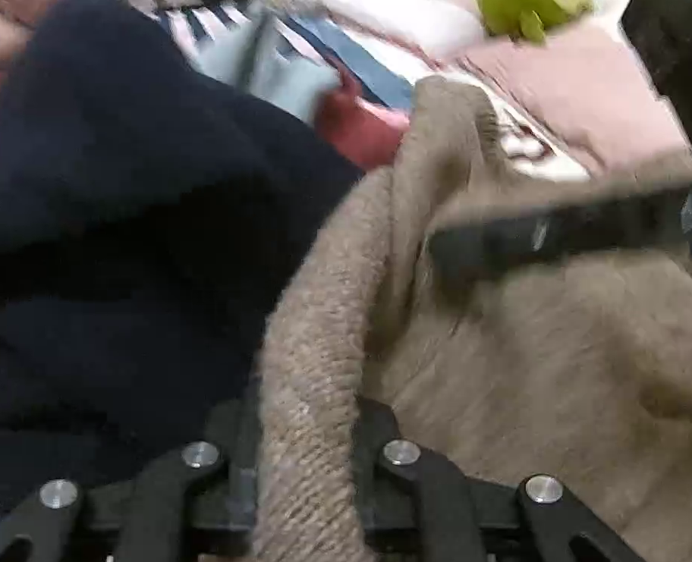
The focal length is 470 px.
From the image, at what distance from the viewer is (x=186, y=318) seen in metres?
0.169

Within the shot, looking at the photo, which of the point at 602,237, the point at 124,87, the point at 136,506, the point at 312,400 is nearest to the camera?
the point at 136,506

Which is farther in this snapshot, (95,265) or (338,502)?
(95,265)

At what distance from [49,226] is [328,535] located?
14.3 cm

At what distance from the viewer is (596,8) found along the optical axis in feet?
2.445

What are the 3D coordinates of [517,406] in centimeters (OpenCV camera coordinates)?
(6.7, 4.9, 16.7)

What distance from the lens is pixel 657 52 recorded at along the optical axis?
0.151 m

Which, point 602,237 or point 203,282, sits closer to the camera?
point 602,237

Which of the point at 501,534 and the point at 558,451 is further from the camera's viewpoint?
the point at 558,451

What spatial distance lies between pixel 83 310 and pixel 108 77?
0.094m

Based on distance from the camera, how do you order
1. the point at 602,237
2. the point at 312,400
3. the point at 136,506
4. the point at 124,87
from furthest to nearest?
the point at 124,87, the point at 602,237, the point at 312,400, the point at 136,506

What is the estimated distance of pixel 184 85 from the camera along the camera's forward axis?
0.541 feet

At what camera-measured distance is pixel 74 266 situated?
0.155 m

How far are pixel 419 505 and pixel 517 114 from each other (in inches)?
24.59

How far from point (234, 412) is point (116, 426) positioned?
9.3 centimetres

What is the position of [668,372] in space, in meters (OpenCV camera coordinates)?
(0.159, 0.047, 0.186)

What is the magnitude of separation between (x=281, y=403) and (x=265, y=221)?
0.099 m

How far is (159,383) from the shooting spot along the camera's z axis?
0.157 metres

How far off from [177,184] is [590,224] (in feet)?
0.450

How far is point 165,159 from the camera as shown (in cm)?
15.2

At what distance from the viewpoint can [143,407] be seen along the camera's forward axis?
5.98 inches

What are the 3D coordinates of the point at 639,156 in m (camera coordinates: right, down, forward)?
(0.315, -0.123, 0.410)

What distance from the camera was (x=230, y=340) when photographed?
0.568 feet
